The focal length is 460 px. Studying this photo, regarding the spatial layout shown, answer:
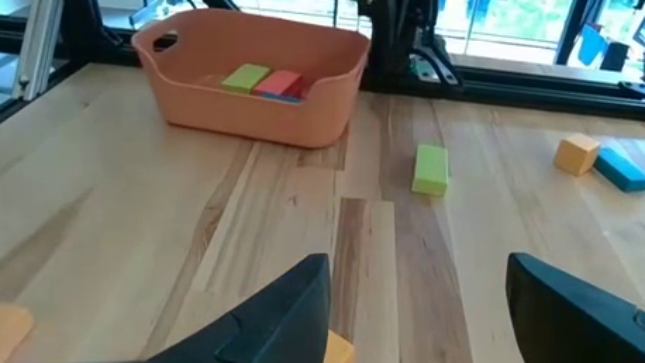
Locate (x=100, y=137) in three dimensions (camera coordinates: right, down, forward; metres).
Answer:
(-0.199, -0.040, 0.445)

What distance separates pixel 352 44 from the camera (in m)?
0.490

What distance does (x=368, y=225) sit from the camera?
355mm

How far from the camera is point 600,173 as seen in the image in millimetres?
434

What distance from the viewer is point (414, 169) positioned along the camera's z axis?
402 millimetres

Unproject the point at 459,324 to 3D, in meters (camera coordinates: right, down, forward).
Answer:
(0.087, 0.091, 0.279)

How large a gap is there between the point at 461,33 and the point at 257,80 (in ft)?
9.963

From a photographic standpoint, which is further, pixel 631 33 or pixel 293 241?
pixel 631 33

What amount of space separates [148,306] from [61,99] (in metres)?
0.313

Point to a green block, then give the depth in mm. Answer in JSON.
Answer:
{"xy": [430, 169], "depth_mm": 398}

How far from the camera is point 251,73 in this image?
50.9cm

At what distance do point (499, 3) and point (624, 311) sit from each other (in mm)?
3422

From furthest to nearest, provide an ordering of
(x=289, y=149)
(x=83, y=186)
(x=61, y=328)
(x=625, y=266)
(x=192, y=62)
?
1. (x=192, y=62)
2. (x=289, y=149)
3. (x=83, y=186)
4. (x=625, y=266)
5. (x=61, y=328)

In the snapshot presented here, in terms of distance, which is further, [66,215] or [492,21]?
[492,21]

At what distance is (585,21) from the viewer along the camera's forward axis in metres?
2.292

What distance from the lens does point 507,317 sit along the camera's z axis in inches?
11.17

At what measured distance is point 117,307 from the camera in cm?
28.6

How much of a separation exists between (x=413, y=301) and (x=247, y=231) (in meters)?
0.132
